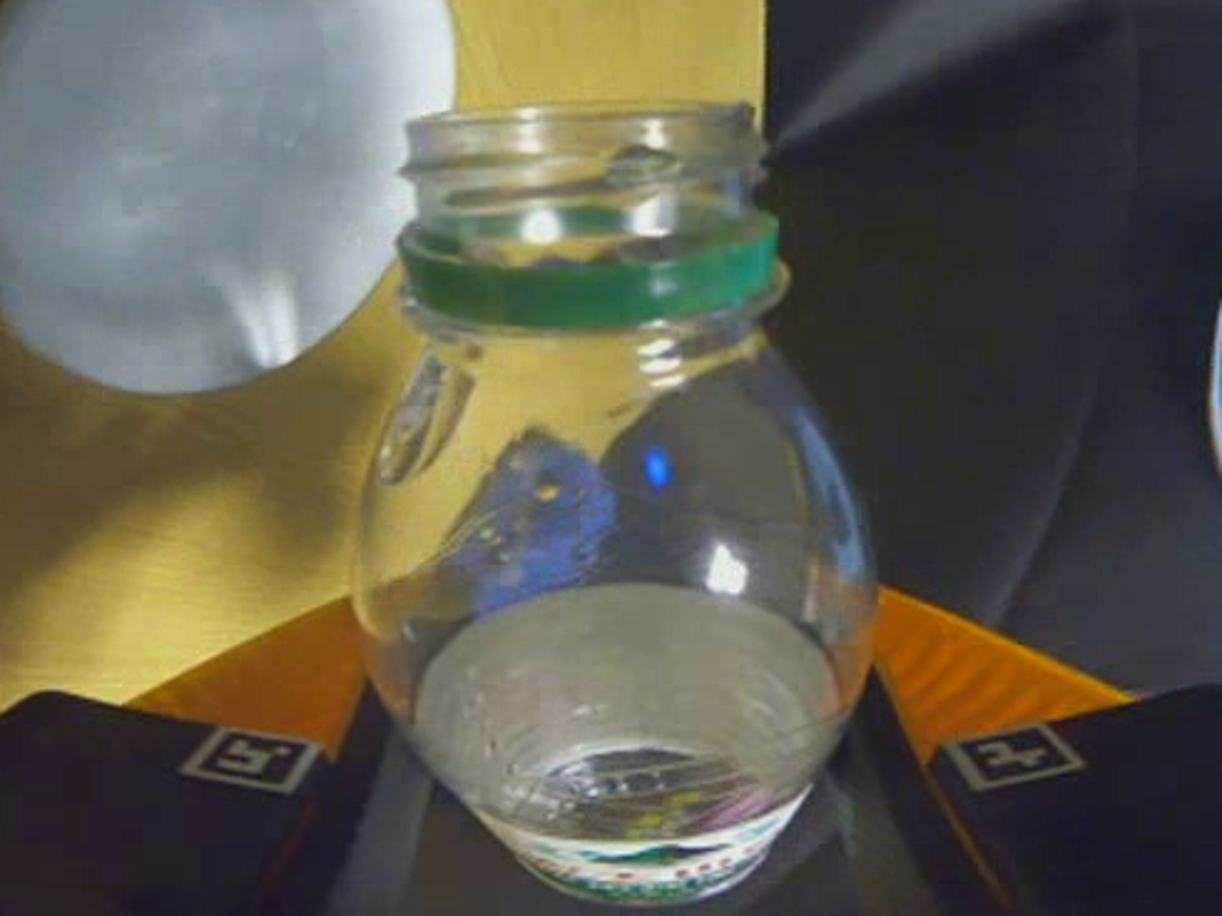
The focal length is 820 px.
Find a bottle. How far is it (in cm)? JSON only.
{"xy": [613, 573], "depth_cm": 8.4}
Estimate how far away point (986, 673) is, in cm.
9.9
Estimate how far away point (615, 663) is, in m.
0.086
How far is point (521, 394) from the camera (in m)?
0.085
